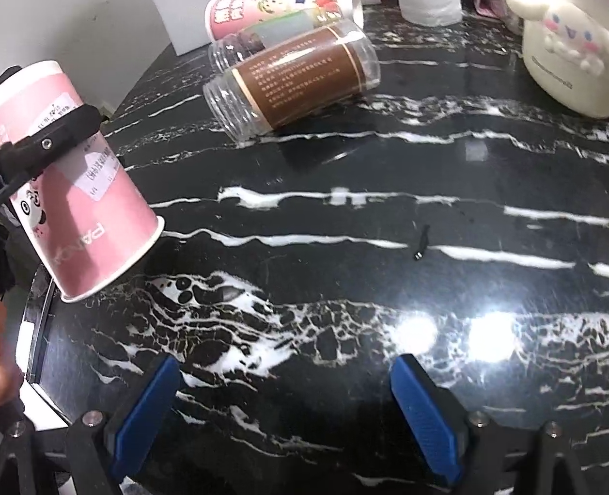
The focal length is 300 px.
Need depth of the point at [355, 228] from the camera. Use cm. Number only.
16.3
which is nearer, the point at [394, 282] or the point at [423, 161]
point at [394, 282]
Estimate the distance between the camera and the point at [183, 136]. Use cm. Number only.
26.8
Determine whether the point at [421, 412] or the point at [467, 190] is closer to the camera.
point at [421, 412]
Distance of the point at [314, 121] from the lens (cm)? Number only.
21.2
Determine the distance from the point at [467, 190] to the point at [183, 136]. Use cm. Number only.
25.5
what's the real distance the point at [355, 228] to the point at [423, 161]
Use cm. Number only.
6.3
